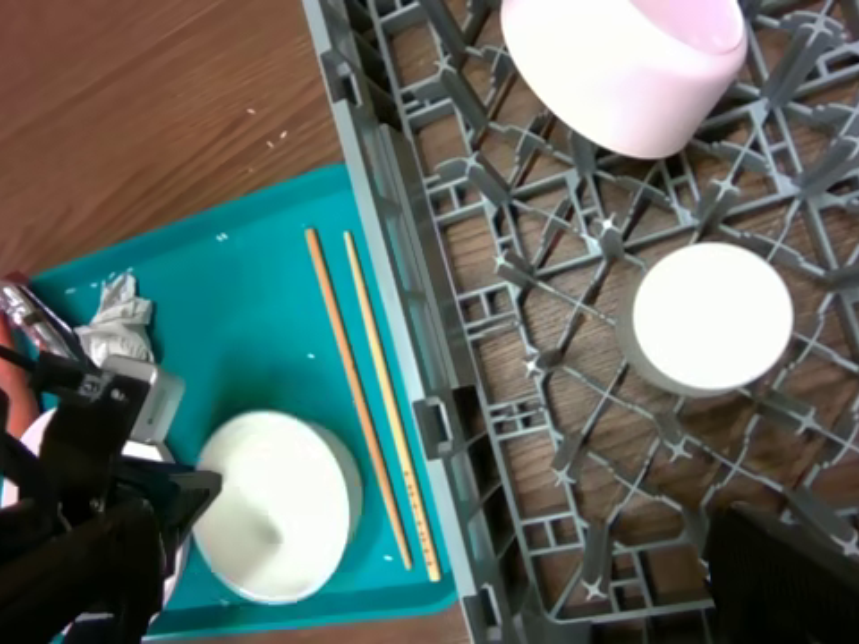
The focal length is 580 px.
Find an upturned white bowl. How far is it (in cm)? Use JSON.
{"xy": [713, 321], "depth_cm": 22.0}
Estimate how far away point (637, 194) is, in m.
0.33
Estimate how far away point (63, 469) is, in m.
0.29
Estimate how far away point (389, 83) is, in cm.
39.1
